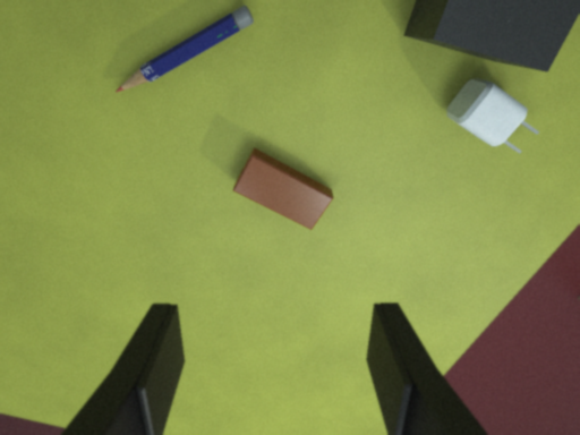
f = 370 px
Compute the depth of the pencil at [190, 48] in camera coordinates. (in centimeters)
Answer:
19.2
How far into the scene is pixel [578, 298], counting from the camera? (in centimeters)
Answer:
118.2
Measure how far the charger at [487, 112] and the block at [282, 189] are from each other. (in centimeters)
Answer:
11.8
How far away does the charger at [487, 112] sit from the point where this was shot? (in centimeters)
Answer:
18.9
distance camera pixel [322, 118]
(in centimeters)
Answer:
21.7
